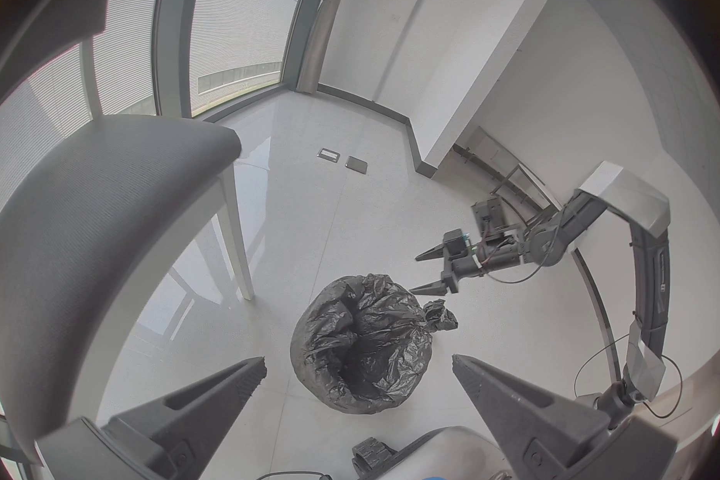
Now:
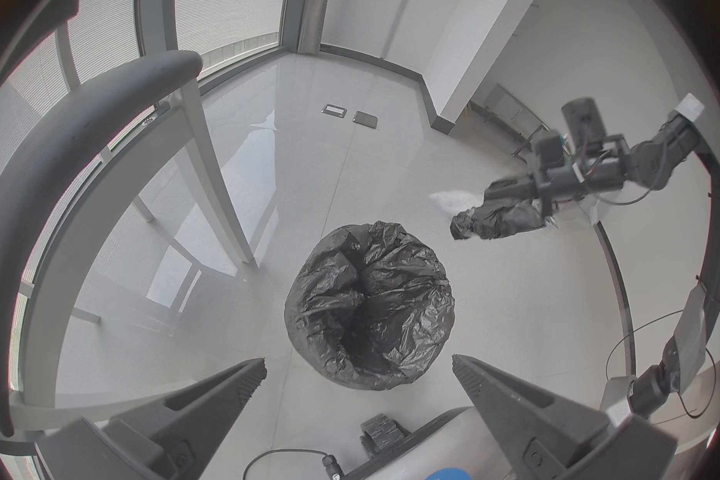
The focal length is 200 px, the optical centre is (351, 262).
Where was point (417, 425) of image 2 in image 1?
[402, 445]
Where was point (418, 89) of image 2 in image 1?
[405, 132]
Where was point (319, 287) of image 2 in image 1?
[323, 330]
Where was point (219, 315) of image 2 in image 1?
[222, 347]
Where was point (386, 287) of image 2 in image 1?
[375, 328]
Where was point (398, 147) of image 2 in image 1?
[385, 192]
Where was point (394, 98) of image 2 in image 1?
[383, 142]
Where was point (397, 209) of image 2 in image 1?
[382, 252]
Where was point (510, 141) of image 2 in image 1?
[489, 179]
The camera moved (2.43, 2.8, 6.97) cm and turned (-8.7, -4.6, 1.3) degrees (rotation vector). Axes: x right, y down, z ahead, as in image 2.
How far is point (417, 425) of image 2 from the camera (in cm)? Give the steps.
In image 1: (402, 445)
Lens distortion: too large to triangulate
Estimated depth ≈ 41.1 cm
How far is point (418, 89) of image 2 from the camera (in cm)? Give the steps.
In image 1: (405, 132)
Lens distortion: too large to triangulate
Estimated depth ≈ 146.9 cm
